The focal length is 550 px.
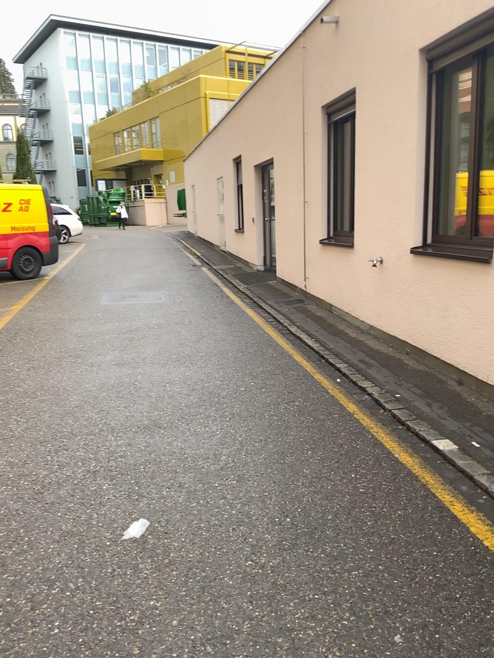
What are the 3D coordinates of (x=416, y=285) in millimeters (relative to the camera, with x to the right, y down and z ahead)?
(1525, -326, 4879)

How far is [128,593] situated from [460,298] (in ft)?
11.0

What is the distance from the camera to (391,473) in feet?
10.4

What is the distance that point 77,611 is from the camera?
2.11m

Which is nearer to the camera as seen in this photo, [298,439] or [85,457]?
[85,457]

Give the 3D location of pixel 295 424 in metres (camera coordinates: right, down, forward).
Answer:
(0.35, 0.72, 3.86)

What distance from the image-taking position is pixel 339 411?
4.08 m

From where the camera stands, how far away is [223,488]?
3.00 meters

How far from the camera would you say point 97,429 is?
3.75 m

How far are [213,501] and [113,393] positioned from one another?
5.79 feet

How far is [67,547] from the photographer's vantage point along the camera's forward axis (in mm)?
2498

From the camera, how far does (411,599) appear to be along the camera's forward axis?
2182 mm

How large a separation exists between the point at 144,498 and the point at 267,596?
37.7 inches

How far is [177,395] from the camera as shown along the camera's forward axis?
14.2ft

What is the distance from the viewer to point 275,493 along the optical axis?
295 cm

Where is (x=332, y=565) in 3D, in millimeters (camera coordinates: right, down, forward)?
(374, 1060, 2375)

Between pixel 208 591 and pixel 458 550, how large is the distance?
3.77 feet

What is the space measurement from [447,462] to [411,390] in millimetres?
1168

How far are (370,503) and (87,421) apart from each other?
205 centimetres
